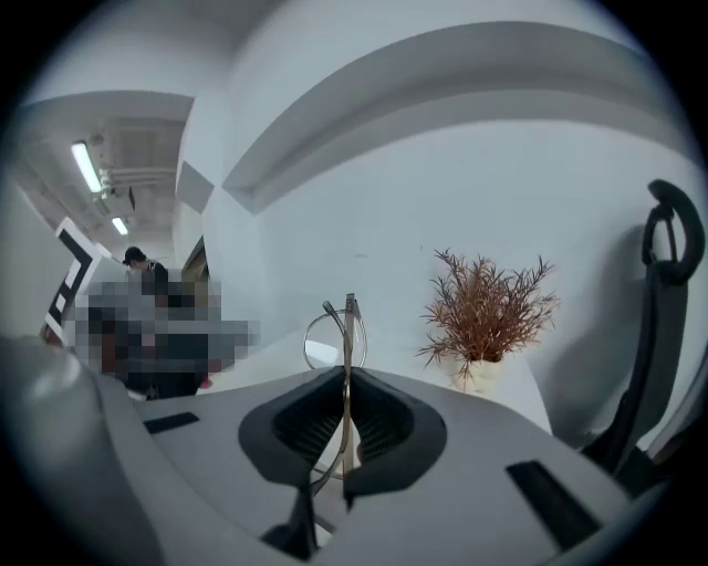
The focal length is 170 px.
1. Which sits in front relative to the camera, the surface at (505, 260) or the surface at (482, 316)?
the surface at (482, 316)
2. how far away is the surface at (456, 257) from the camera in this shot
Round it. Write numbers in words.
thirty-three centimetres
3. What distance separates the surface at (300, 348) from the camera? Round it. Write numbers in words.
fifty-three centimetres
